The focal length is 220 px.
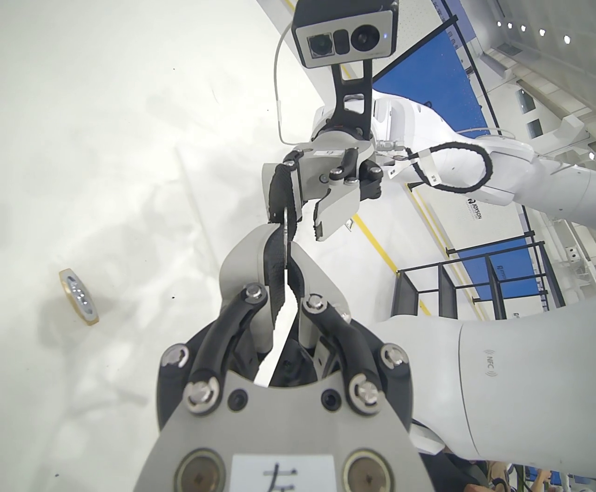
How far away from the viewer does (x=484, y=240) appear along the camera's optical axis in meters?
3.332

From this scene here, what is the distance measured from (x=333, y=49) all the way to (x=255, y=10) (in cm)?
50.7

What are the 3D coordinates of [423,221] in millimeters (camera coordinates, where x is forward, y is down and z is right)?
(3410, -386, 2092)

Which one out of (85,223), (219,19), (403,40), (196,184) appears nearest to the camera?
(85,223)

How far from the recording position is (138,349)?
0.196 metres

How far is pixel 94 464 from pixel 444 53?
328.4 centimetres

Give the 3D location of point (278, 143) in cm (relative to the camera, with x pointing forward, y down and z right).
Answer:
(40.8, -18.9, -2.0)

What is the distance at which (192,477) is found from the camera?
4.7 cm

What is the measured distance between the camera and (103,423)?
0.165m

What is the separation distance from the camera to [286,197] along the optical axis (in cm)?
14.3

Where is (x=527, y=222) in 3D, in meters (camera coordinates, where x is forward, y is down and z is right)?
(2.898, -0.328, 3.338)

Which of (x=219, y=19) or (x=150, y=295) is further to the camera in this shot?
(x=219, y=19)

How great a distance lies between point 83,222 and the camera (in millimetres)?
188

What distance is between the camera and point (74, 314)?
0.558 feet

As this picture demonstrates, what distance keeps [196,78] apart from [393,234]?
2.591 meters

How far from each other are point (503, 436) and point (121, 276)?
50.4 cm

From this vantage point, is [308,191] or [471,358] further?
[471,358]

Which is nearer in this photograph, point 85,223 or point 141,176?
point 85,223

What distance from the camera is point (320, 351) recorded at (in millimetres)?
84

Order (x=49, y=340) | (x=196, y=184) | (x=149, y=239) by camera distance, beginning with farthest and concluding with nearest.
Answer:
1. (x=196, y=184)
2. (x=149, y=239)
3. (x=49, y=340)

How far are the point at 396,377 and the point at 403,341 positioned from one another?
400mm

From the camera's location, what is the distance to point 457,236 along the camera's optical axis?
3486mm

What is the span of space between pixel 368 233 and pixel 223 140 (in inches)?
80.01
